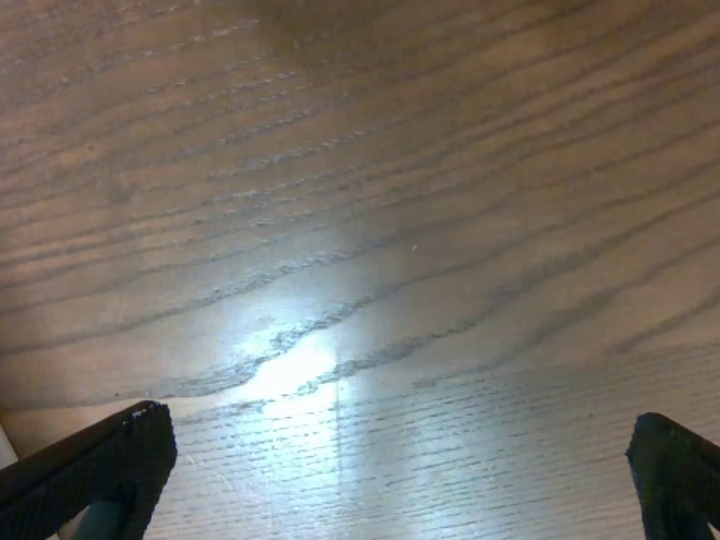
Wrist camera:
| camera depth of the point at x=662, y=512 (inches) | 3 |
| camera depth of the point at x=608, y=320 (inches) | 7 |
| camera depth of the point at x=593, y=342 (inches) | 7 |
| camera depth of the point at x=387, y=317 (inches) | 8 |
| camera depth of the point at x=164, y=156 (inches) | 7 |
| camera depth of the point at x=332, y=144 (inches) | 7 |
